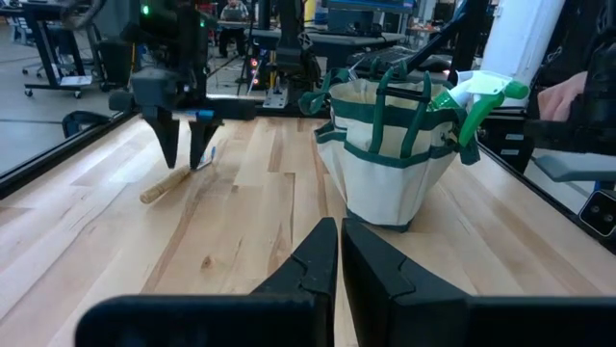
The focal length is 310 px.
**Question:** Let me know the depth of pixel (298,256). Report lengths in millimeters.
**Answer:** Maybe 74 millimeters.

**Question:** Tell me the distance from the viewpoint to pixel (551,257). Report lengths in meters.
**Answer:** Roughly 0.347 meters from the viewpoint.

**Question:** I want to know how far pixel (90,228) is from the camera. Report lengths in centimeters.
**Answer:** 32.9 centimeters from the camera.

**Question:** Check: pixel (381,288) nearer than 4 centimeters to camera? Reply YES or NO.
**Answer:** NO

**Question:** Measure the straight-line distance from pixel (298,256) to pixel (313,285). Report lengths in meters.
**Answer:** They're about 0.014 meters apart.

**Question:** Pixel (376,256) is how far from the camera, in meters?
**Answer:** That's 0.075 meters.

